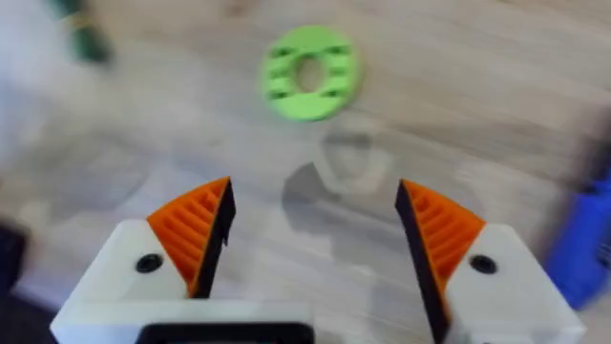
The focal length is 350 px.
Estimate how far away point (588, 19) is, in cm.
31.1
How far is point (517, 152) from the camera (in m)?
0.328
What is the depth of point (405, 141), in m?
0.342
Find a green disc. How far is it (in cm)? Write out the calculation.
Location: (312, 41)
Opposite edges: (262, 73), (358, 73)
Apparent size = 358 - 262 = 96 px
Real size ≈ 9.2 cm
Depth = focal length · real size / apparent size = 350 · 9.2 / 96 = 33.5 cm
